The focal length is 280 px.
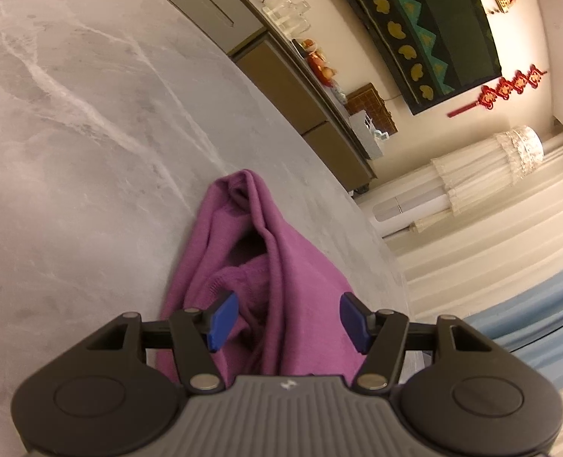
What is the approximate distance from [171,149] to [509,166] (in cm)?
232.4

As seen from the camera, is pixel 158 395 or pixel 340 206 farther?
pixel 340 206

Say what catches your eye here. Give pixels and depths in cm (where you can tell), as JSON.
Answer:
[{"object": "purple garment", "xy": [288, 279]}, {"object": "grey marbled table", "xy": [80, 129], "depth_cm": 16.8}]

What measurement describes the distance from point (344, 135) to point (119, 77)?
1.593 meters

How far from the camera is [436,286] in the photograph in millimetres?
1978

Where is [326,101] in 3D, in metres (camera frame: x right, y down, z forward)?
(0.253, -0.727, 1.472)

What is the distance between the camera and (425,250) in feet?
7.077

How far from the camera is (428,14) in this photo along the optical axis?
1159mm

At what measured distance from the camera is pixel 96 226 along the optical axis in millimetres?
161

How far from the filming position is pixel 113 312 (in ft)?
0.490

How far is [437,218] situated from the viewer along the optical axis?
6.787ft

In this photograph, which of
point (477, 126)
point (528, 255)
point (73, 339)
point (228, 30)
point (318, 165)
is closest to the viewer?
point (73, 339)

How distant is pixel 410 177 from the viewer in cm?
206.7

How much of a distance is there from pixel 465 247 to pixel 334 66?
172.2cm

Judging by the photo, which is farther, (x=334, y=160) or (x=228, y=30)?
(x=334, y=160)

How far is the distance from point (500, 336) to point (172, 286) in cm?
234.6

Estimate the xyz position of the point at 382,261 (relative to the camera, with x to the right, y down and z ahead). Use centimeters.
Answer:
(30.2, 10.0, 80.2)

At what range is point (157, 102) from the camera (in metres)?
0.259
